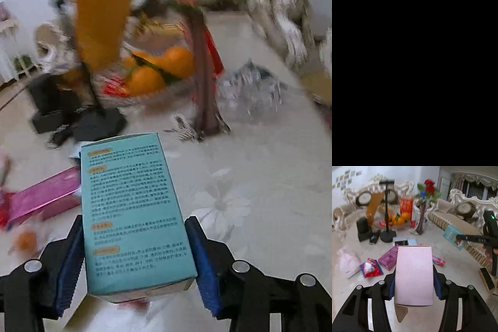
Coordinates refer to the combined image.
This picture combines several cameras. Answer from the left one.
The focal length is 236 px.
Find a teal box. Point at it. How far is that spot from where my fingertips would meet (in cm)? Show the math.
Where the fingertips would meet: pixel (139, 226), depth ≈ 12.9 cm
Teal box: pixel (134, 216), depth ≈ 10.5 cm
Forward = object depth - fingertip depth = 10.5 - 12.9 = -2.4 cm
Right of the fingertips ≈ -0.3 cm
Down from the fingertips ≈ -1.2 cm
Distance = √(forward² + right² + down²) = √((-2.4)² + (-0.3)² + (-1.2)²) = 2.7 cm
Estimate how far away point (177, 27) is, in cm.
67.7
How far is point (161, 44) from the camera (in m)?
0.638
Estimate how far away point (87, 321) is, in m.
0.207
